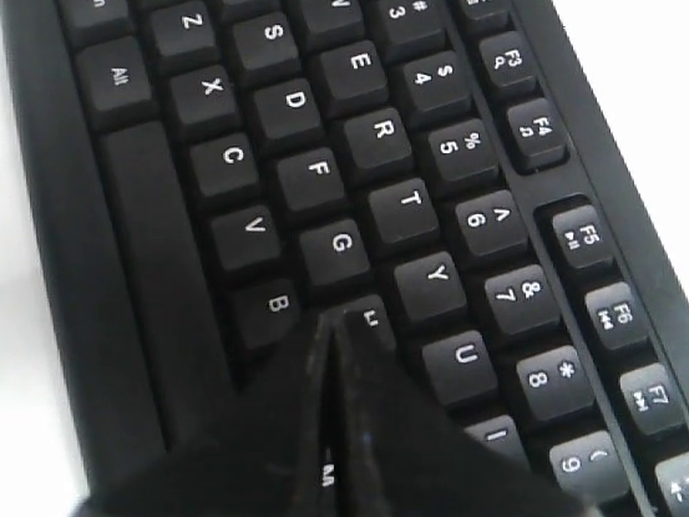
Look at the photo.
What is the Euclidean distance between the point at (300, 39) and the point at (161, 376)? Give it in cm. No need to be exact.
9
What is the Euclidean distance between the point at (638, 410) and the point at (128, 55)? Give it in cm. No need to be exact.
15
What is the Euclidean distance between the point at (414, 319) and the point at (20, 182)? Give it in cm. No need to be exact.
11
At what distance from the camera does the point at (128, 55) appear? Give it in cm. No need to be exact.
15
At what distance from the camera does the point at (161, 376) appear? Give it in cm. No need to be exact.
14
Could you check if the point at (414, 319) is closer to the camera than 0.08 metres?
no
